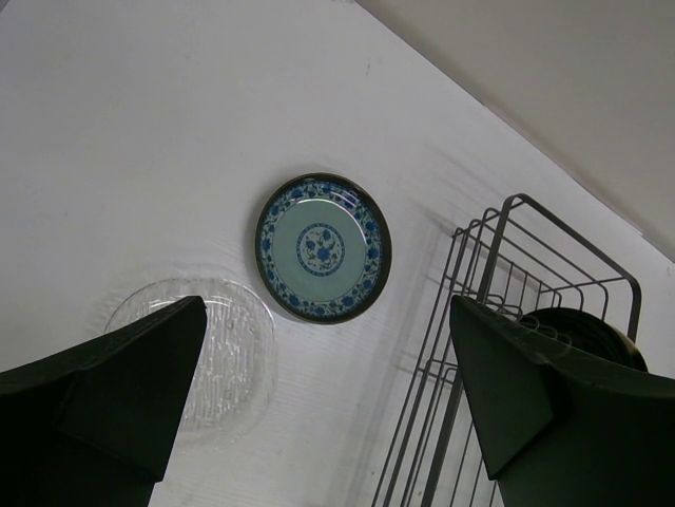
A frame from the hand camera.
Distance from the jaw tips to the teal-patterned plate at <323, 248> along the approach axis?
I'd say 193 mm.
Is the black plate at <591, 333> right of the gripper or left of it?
I'm going with right.
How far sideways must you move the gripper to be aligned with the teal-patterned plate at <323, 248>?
For the teal-patterned plate at <323, 248>: 11 mm left.
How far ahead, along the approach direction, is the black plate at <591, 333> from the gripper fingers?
It's 141 mm.
